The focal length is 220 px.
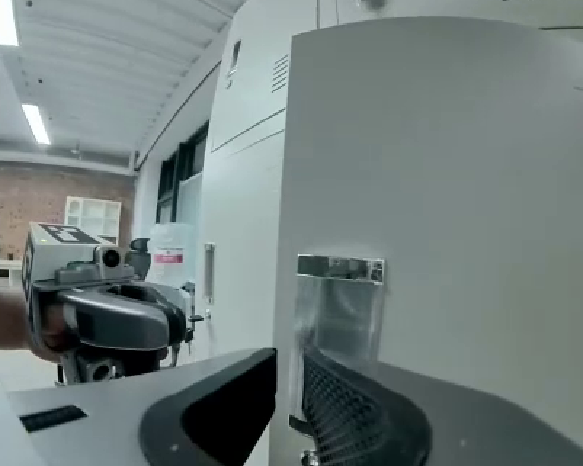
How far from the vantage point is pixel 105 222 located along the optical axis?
11.015ft

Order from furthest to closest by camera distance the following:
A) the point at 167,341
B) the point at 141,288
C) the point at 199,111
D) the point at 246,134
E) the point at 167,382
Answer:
the point at 199,111
the point at 246,134
the point at 141,288
the point at 167,341
the point at 167,382

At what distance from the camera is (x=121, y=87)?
1830mm

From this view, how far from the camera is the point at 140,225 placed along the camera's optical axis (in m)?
3.19

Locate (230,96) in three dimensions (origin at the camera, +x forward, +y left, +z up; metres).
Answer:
(0.376, 0.115, 0.261)

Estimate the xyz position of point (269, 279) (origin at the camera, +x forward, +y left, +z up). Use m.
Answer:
(0.254, 0.026, -0.055)

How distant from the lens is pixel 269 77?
0.953 ft

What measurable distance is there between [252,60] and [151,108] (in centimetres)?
292.1

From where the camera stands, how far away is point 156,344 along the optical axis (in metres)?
0.11

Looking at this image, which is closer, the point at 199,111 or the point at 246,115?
the point at 246,115

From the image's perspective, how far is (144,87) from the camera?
1917 millimetres

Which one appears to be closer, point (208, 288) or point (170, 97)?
point (208, 288)

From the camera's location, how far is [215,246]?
0.35 meters

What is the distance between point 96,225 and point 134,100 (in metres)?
2.48

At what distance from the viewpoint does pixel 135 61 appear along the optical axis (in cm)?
151.5

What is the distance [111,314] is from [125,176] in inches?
189.29

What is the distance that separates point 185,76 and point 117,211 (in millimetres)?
2999

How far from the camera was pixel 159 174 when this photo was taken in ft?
11.09

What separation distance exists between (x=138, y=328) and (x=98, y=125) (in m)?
3.95

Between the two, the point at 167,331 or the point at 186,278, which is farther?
the point at 186,278

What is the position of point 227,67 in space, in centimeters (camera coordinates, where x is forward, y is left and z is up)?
(40.6, 13.7, 36.1)

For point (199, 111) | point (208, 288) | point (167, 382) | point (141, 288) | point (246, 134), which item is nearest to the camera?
point (167, 382)

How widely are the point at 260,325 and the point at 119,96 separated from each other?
3132 mm
